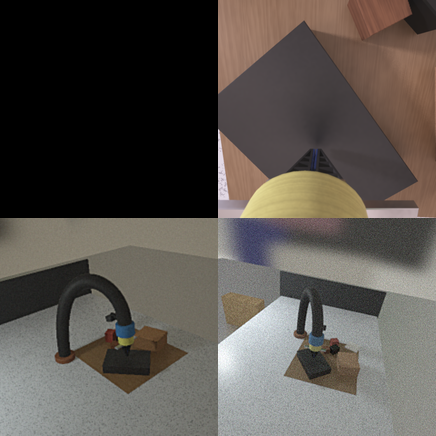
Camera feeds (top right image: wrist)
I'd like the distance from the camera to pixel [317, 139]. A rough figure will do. approx. 15 cm
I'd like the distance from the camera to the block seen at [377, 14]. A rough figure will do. approx. 13 cm
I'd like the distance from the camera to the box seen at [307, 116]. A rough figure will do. approx. 15 cm
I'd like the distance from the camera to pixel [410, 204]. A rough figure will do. approx. 8 cm
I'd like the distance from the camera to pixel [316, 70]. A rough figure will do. approx. 14 cm
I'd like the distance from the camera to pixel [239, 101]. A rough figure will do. approx. 14 cm
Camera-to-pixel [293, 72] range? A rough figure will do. approx. 14 cm
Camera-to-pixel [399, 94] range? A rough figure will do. approx. 18 cm
